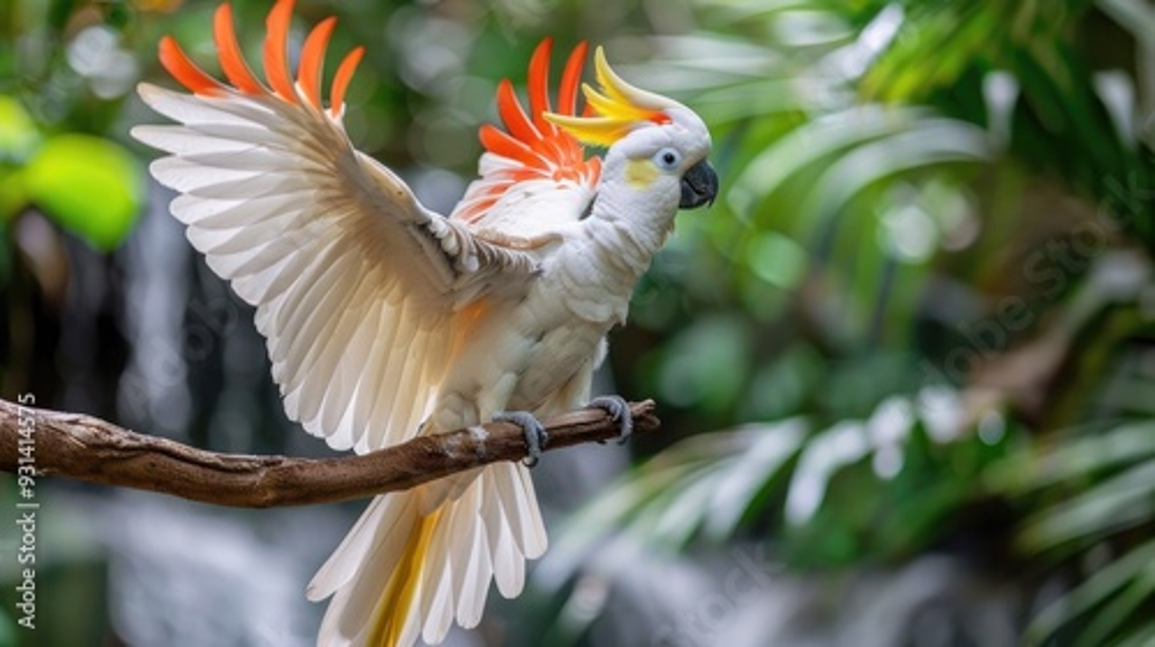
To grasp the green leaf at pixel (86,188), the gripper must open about 0.3 feet.
